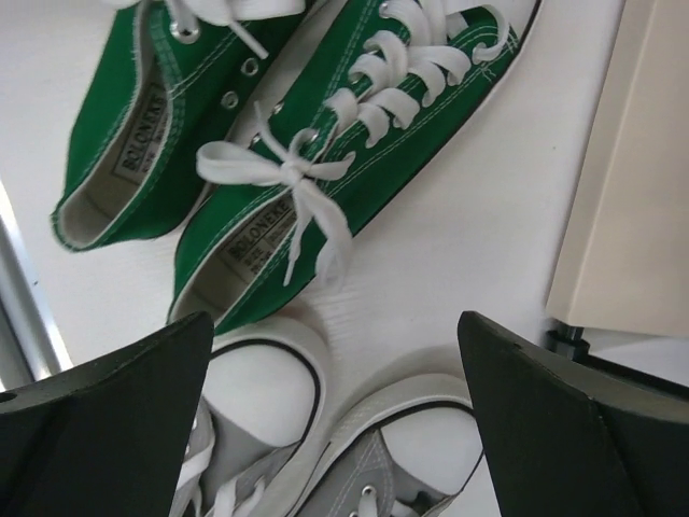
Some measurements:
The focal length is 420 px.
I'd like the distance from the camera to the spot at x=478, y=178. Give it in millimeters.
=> ~250 millimeters
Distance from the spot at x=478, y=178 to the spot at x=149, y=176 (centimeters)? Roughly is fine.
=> ~18 centimeters
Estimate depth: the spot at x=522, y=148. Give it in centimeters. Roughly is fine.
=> ~25 centimeters
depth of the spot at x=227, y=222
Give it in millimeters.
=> ~180 millimeters
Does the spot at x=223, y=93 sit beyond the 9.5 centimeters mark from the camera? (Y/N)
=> Y
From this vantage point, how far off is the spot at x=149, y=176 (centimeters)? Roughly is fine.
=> ~17 centimeters
